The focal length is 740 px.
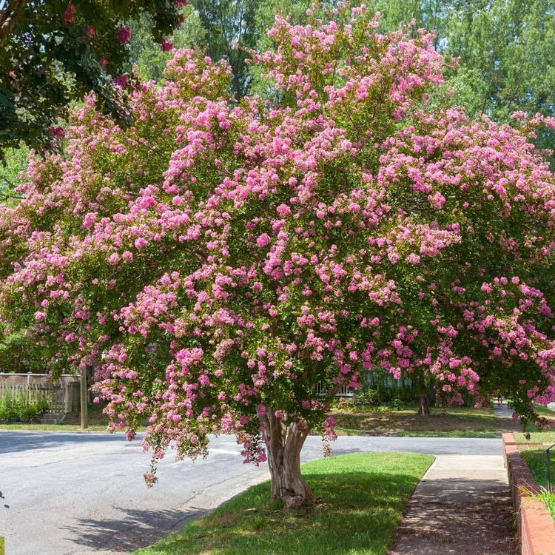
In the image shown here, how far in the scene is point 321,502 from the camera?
37.6 feet

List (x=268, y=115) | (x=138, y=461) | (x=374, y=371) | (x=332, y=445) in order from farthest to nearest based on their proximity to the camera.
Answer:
1. (x=374, y=371)
2. (x=332, y=445)
3. (x=138, y=461)
4. (x=268, y=115)

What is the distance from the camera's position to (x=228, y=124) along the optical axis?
9.91 metres

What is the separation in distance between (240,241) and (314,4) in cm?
443

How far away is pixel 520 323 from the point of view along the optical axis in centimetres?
903

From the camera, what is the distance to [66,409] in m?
28.0

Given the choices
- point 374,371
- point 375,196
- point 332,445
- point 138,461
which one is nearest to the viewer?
point 375,196

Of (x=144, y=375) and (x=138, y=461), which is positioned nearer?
(x=144, y=375)

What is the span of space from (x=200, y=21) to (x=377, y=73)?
75.8ft

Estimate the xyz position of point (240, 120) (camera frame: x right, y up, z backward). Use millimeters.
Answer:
(-515, 2169, -10188)

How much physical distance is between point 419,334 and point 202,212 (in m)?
3.19

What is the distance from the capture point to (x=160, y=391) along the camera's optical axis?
9984 mm

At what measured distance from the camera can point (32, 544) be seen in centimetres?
986

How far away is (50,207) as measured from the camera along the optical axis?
1153 centimetres

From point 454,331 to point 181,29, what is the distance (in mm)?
24661

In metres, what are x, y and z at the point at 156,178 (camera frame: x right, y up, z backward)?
(-1.82, 1.48, -11.10)

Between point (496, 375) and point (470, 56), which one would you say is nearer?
point (496, 375)

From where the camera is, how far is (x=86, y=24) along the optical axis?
771 cm

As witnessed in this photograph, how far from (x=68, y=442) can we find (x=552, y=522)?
665 inches

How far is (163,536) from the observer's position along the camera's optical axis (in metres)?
10.9

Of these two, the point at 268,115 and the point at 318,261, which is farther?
the point at 268,115

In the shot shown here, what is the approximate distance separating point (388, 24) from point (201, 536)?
78.7 ft

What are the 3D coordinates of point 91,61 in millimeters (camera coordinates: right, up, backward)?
(-2001, 2319, -7941)
